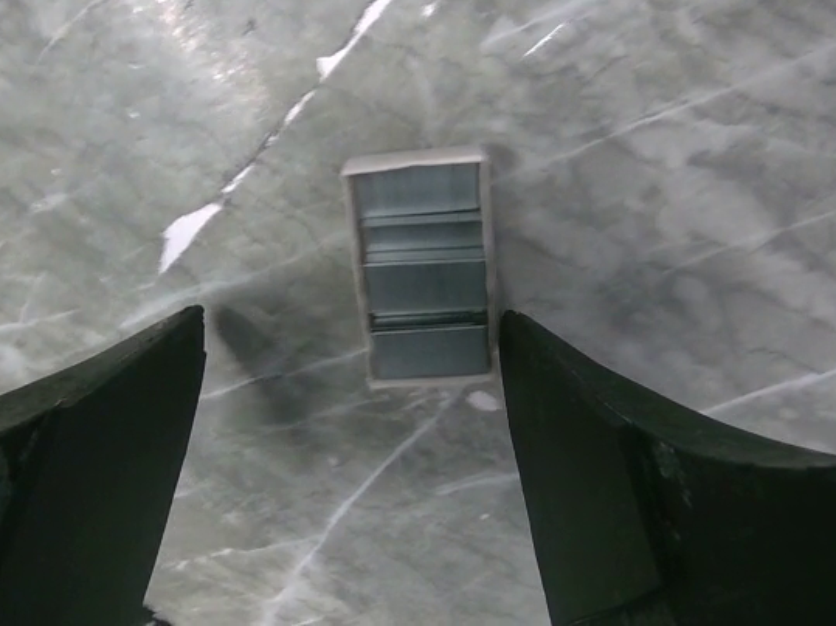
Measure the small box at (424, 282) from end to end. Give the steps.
Real size ≈ 5.5 cm
Edge pixels: (414, 152), (433, 384)
Size in the image = √((433 − 414)² + (384 − 152)²) = 233 px
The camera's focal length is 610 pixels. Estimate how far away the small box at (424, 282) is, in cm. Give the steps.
Distance from the camera = focal length × real size / size in the image = 610 × 5.5 / 233 = 14.4 cm
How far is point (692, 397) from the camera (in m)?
0.153
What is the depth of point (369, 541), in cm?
18.0
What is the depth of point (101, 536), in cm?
9.5
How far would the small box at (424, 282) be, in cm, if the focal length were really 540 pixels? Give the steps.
Distance from the camera = focal length × real size / size in the image = 540 × 5.5 / 233 = 12.7 cm
